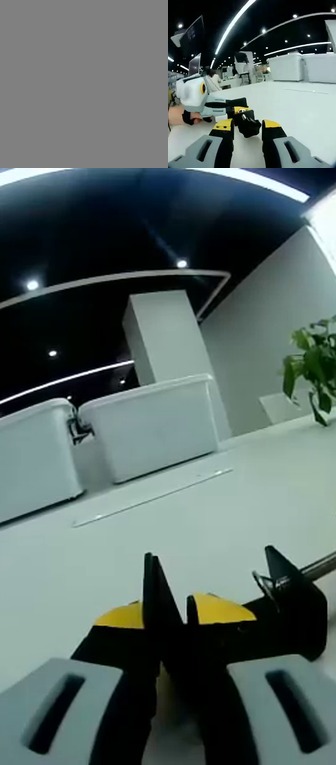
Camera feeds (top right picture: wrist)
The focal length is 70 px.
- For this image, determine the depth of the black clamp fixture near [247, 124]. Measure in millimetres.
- 97 millimetres or so.
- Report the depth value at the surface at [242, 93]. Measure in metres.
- 0.473 metres, roughly.
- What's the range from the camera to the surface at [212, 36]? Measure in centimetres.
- It's about 237.5 centimetres away.
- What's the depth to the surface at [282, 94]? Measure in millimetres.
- Roughly 343 millimetres from the viewpoint.
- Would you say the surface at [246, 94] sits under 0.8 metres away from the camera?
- yep
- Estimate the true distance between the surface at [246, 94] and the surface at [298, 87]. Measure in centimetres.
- Looks like 34.7 centimetres.
